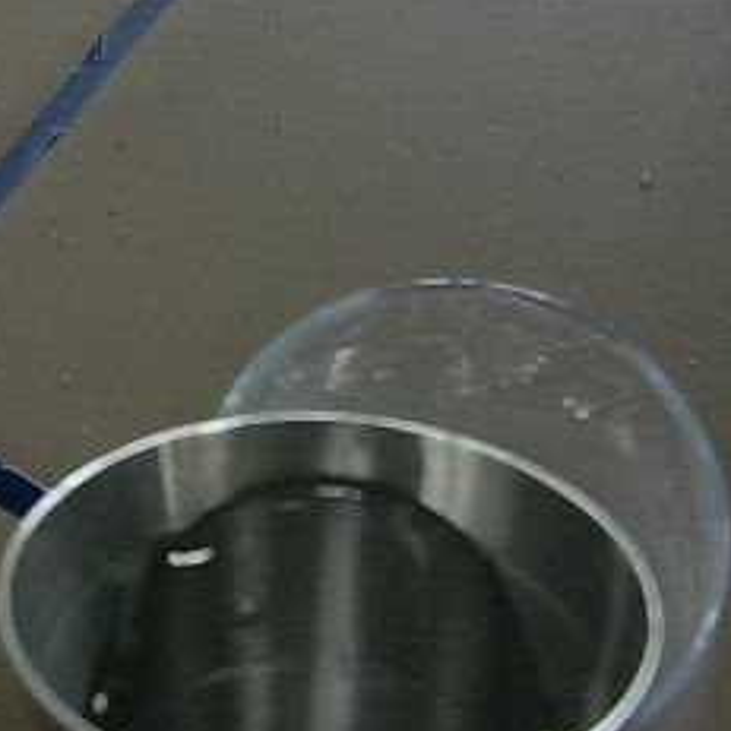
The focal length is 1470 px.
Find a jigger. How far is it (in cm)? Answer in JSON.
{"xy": [333, 656], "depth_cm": 22.9}
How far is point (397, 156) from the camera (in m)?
0.435
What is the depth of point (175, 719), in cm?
22.7
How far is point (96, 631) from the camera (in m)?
0.224
